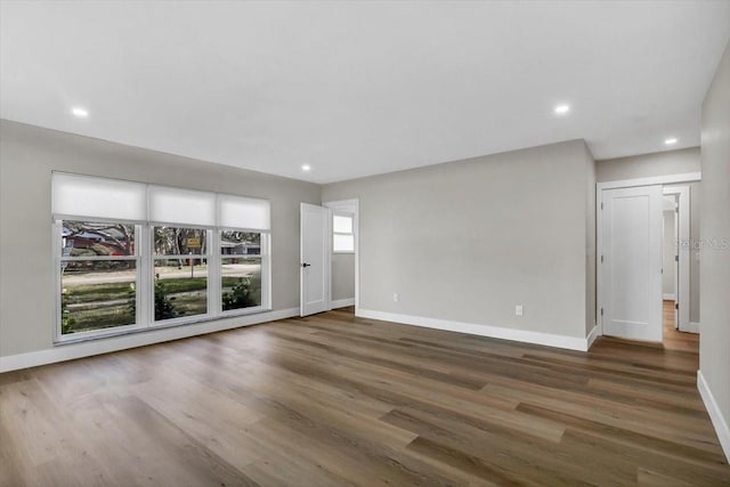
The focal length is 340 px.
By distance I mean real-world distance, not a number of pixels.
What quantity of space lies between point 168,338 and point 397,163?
414 centimetres

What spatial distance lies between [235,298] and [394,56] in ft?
15.4

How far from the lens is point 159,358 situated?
396cm

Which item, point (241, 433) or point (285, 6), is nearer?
point (285, 6)

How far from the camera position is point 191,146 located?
4375 mm

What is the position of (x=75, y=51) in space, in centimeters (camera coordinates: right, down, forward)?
(-194, -129, 231)

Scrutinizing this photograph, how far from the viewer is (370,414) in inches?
102

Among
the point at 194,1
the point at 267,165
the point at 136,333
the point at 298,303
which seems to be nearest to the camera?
the point at 194,1

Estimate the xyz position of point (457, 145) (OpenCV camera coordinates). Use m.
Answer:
(1.20, -1.26, 4.43)

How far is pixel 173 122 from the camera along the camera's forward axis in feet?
11.7

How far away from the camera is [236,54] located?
2.35m

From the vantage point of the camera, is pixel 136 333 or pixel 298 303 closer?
pixel 136 333

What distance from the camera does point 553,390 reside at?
3.00 meters

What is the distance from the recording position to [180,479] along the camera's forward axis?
6.10 ft

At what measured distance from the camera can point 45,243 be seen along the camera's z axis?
12.4 ft

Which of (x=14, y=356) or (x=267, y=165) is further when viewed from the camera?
(x=267, y=165)

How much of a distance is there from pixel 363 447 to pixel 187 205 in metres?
4.28

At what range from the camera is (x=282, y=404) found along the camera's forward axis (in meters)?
2.75

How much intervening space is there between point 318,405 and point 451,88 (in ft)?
9.17

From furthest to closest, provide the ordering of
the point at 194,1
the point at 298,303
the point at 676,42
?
the point at 298,303
the point at 676,42
the point at 194,1

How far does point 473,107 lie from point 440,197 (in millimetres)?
2203

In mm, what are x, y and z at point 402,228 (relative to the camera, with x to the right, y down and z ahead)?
(624, -249, 5789)

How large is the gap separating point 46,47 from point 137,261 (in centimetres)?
289
